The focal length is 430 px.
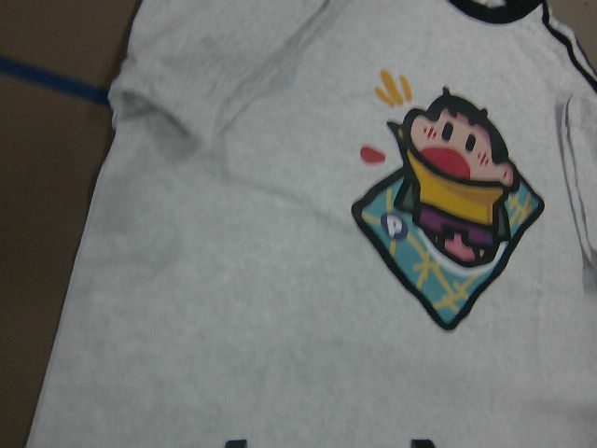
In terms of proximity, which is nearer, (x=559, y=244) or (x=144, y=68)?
(x=144, y=68)

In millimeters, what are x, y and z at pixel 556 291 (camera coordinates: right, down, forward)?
(217, 55, 366)

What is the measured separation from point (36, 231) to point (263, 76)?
0.15m

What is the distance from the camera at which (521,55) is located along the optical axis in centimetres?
38.4

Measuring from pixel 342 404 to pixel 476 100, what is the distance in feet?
0.84

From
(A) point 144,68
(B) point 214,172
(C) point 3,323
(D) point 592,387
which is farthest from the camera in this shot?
(D) point 592,387

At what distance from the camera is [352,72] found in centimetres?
30.0

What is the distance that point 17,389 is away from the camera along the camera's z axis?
205 millimetres

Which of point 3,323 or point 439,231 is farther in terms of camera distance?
point 439,231

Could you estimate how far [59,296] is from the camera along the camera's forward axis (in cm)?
21.3

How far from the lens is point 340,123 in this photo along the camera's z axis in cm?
29.2

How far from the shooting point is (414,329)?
0.30m

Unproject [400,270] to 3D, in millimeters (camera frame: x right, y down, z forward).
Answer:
(71, 30, 303)

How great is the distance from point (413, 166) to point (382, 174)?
3.0 centimetres

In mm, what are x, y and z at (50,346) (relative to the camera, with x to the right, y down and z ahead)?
(-122, 59, 212)

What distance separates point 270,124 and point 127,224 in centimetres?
10.2

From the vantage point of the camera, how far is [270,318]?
25.8 cm

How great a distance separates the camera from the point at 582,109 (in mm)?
395

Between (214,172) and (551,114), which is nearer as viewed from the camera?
(214,172)

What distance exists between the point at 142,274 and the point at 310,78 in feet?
0.53

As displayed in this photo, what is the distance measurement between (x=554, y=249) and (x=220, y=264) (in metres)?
0.29

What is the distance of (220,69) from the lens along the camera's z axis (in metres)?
0.24

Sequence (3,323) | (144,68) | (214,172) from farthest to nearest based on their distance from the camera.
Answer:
1. (214,172)
2. (144,68)
3. (3,323)
